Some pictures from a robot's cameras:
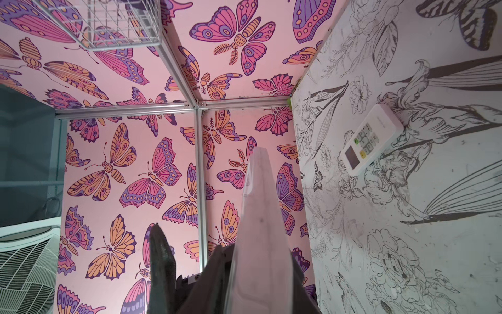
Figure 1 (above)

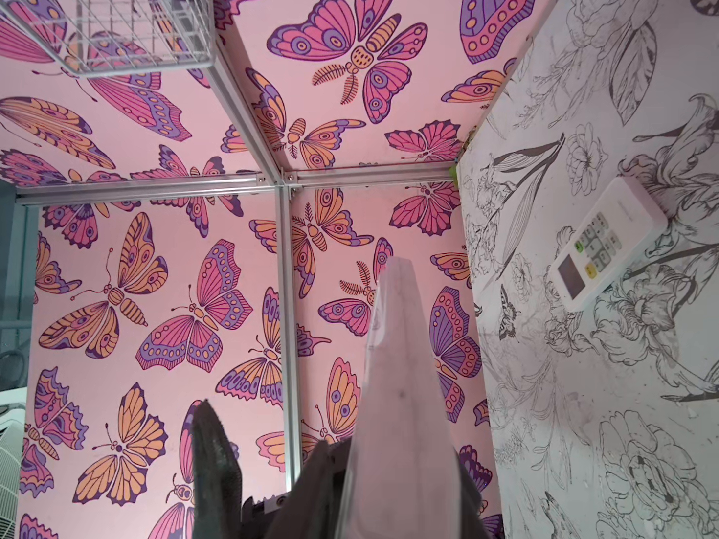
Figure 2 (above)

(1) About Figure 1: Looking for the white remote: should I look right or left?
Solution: right
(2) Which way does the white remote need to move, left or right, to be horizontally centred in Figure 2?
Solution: left
